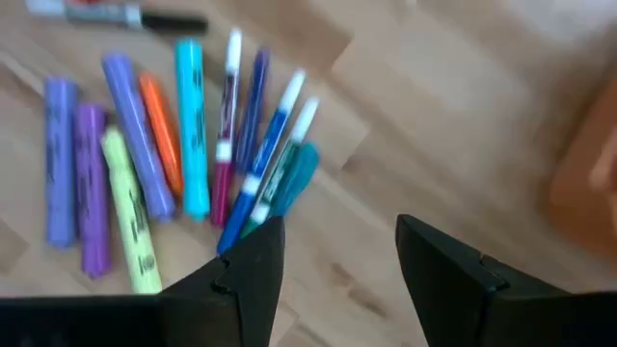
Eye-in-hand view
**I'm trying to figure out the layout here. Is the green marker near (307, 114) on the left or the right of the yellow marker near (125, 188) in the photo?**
Right

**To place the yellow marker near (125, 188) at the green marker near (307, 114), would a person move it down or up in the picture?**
Up

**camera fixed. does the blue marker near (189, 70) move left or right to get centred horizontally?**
Right

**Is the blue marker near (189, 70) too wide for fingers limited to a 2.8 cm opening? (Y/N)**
N

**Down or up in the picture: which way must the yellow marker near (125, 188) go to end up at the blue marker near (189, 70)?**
Up

